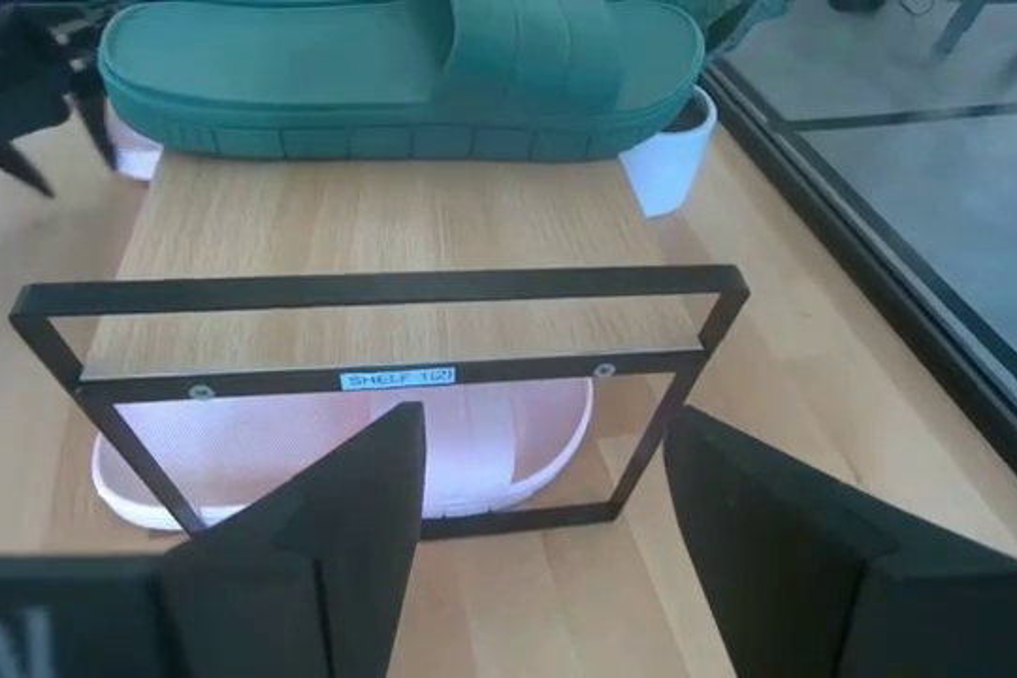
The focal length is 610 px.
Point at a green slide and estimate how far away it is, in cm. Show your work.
Pixel: (543, 81)
Opposite edges: (104, 80), (694, 80)
Apparent size = 694 - 104 = 590 px
Actual size ≈ 24.4 cm
Depth = focal length × actual size / apparent size = 610 × 24.4 / 590 = 25.2 cm
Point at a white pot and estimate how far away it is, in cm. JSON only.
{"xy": [665, 161], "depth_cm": 44.2}
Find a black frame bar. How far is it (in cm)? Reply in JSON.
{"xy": [283, 292], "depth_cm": 16.1}
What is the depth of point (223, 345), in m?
0.19
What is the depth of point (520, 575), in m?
0.30
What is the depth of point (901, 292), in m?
0.42
